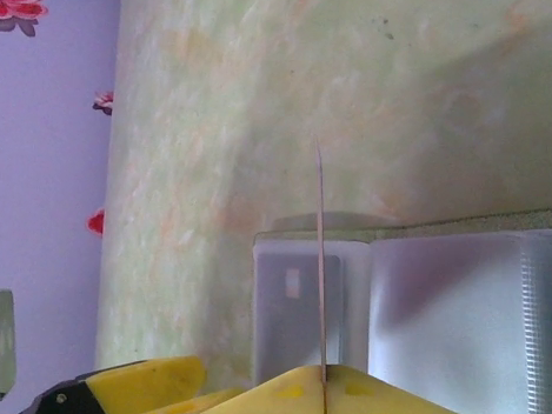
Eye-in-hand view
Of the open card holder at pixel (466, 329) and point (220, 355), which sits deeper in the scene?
It's point (220, 355).
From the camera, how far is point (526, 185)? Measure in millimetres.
Depth: 111 millimetres.
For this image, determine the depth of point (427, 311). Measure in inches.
Its depth is about 4.8 inches.
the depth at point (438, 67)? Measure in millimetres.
About 140 millimetres.
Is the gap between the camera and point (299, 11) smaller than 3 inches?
No.
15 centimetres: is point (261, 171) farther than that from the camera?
Yes.
